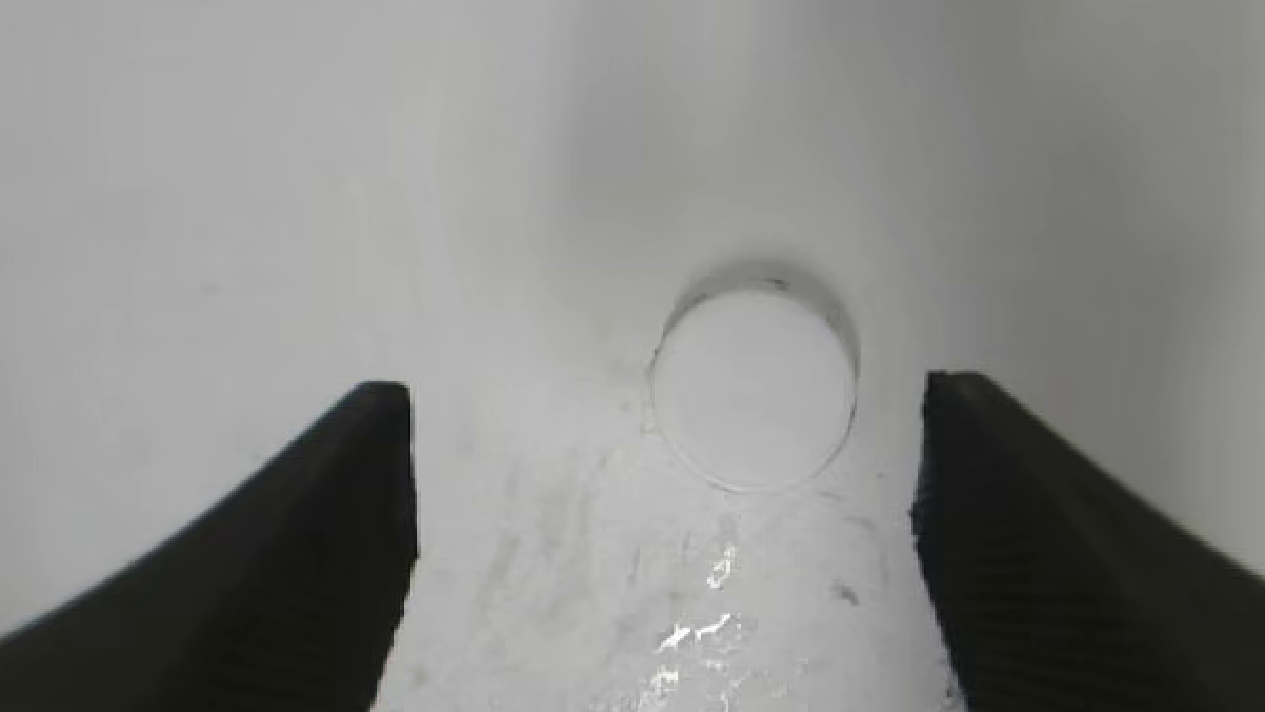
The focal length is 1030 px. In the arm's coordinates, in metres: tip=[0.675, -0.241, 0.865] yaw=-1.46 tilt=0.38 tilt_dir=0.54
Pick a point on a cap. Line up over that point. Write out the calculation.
Cap: at (754, 390)
Spot straight below the gripper: (728, 335)
Gap right in the image: about 0.005 m
Gap up in the image: about -0.011 m
Image right, in the arm's axes = (cos(yaw), sin(yaw)) = (cos(-1.46), sin(-1.46)) = (0.111, -0.994)
Image up, in the arm's axes = (-sin(yaw), cos(yaw)) = (0.994, 0.111)
Move = gap right * image right + gap up * image up = 0.005 * (0.111, -0.994) + (-0.011) * (0.994, 0.111) = (-0.010, -0.006) m
Goal = tip + move = (0.675, -0.241) + (-0.010, -0.006) = (0.665, -0.247) m
Distance to move = sqrt((-0.010)^2 + (-0.006)^2) = 0.012 m
Already lined up (within 0.02 m)? 0.012 < 0.02, so yes
